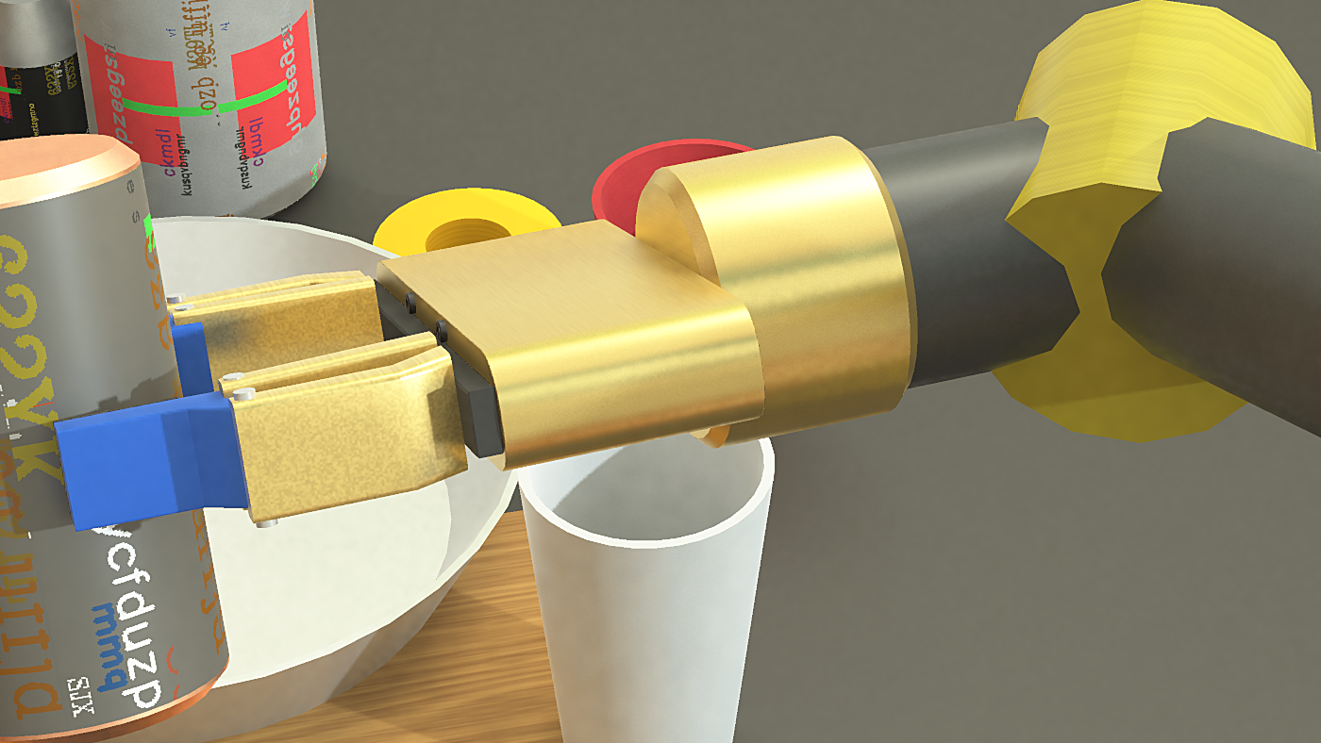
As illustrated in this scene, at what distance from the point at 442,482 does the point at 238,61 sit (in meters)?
0.183

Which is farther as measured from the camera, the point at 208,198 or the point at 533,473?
the point at 208,198

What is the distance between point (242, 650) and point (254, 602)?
0.073 ft

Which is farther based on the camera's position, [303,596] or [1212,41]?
[303,596]

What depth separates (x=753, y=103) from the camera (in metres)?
1.198

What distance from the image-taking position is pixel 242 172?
3.646 feet

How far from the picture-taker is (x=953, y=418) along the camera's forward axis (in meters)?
1.044

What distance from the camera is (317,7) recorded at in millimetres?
1255

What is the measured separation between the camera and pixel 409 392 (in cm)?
61.3

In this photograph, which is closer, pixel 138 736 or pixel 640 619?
pixel 640 619

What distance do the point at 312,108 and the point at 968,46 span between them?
278mm

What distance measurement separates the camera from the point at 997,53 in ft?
4.021

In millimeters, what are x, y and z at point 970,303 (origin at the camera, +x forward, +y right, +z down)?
(678, 70, -15)

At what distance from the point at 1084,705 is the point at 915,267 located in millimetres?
301

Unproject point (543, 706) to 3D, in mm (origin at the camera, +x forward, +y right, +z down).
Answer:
(934, -36, 104)

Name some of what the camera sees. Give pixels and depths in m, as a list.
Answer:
- cup (648,602): 0.837 m

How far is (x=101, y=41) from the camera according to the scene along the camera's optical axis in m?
1.083

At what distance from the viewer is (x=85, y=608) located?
630 mm
